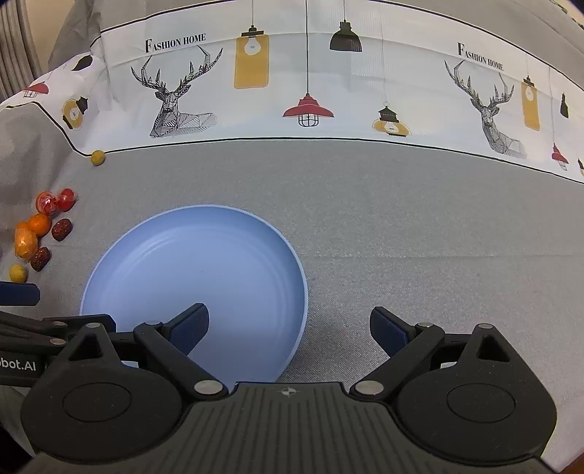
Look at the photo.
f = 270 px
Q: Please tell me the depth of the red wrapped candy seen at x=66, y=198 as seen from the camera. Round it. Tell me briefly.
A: It's 0.29 m away.
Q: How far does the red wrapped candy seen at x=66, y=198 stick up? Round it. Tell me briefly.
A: It stands 0.03 m high.
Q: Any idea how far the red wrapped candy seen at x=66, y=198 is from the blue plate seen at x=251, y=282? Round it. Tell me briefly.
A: Just about 0.31 m.
